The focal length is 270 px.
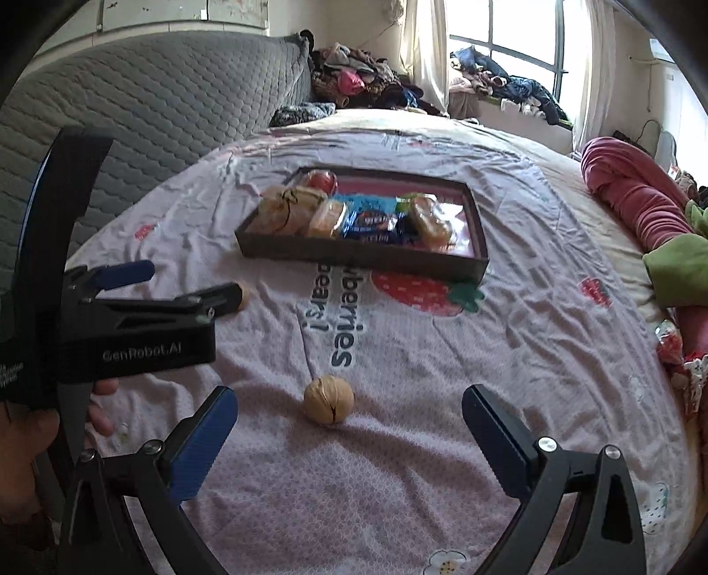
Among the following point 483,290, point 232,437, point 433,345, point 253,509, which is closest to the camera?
point 253,509

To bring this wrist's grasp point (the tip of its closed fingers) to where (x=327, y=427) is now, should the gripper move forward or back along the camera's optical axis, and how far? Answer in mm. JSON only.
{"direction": "forward", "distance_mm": 41}

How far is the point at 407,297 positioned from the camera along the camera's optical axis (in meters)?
0.268

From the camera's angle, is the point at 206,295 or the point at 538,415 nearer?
the point at 206,295

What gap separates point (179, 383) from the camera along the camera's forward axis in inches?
7.51

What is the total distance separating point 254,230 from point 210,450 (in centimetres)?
29.3

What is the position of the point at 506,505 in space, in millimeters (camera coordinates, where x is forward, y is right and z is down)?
(123, 103, 131)

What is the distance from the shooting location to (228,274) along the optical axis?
0.974ft

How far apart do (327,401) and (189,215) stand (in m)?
0.433

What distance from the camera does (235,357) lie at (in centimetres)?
21.2

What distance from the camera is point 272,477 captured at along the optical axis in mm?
143

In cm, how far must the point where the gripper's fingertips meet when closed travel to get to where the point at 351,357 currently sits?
8.8

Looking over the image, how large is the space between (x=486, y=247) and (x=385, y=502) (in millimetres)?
268

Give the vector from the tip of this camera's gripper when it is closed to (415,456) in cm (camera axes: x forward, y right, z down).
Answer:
(2.4, 4.0, 5.8)

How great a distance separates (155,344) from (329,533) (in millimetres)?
138

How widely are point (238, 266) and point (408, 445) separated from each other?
0.270 m

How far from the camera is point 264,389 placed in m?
0.191

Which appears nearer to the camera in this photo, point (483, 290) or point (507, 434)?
point (507, 434)

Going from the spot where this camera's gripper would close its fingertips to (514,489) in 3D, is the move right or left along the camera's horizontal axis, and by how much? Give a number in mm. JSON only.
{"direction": "right", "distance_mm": 51}

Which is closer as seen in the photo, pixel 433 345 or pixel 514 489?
pixel 514 489

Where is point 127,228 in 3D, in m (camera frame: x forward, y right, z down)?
(0.383, -0.443, -0.160)

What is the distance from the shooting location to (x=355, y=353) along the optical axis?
0.219 m

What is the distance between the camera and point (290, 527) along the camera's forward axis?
0.119m

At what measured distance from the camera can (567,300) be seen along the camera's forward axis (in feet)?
0.827

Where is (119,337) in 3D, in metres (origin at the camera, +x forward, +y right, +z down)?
(0.075, -0.089, 0.011)

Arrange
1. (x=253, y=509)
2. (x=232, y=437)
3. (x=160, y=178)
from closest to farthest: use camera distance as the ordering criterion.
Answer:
(x=253, y=509), (x=232, y=437), (x=160, y=178)

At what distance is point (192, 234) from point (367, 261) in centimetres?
27.6
